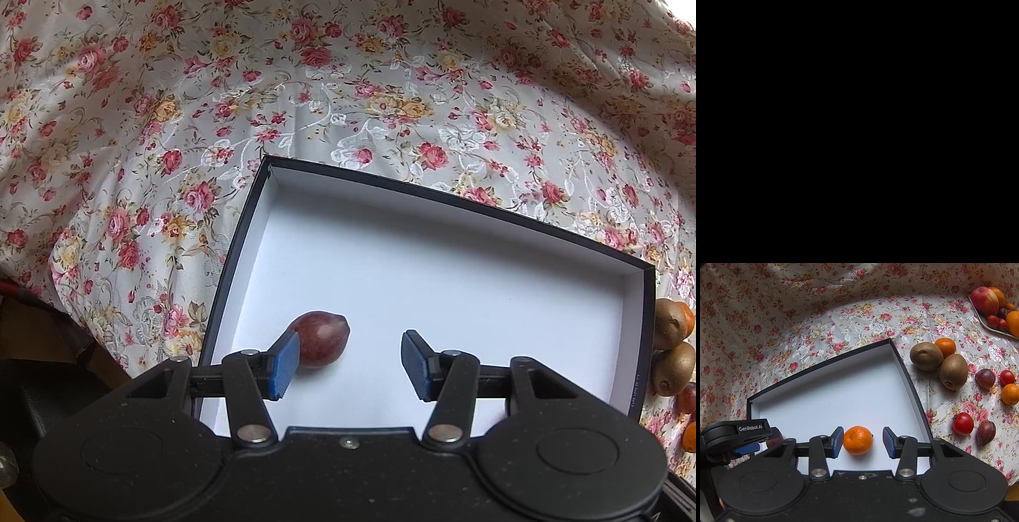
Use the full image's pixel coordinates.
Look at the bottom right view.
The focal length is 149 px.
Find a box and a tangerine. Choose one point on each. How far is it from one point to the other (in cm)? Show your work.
Box: pixel (907, 378), depth ≈ 20.3 cm
Tangerine: pixel (857, 440), depth ≈ 18.9 cm
Offset across the image ≈ 10.8 cm
Depth offset = 20.3 − 18.9 = 1.4 cm
Distance = √(offset across the image² + depth offset²) = √(10.8² + 1.4²) = 10.9 cm
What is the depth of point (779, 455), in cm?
7.2
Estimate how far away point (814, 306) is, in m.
0.341
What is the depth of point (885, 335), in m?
0.267
